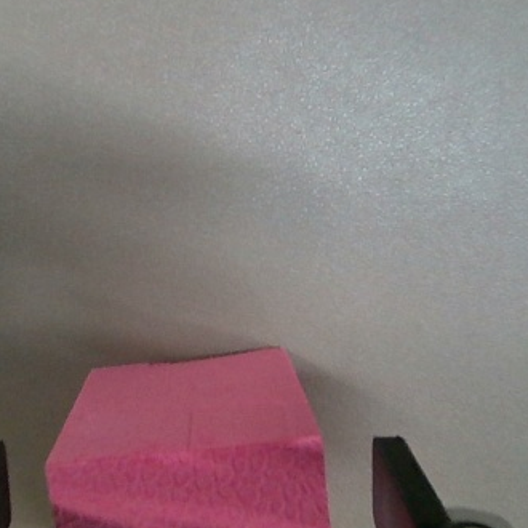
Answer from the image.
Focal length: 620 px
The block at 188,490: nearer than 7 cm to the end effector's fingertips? Yes
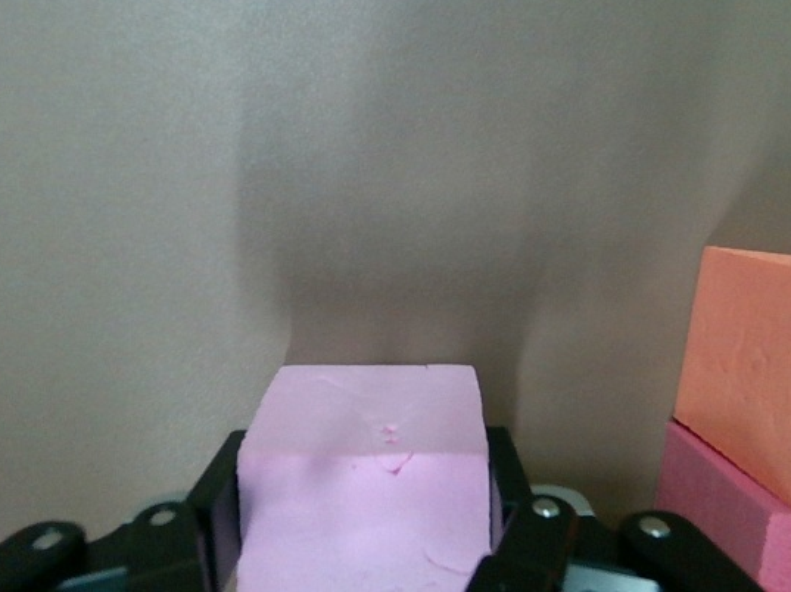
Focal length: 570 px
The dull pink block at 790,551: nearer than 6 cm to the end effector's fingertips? No
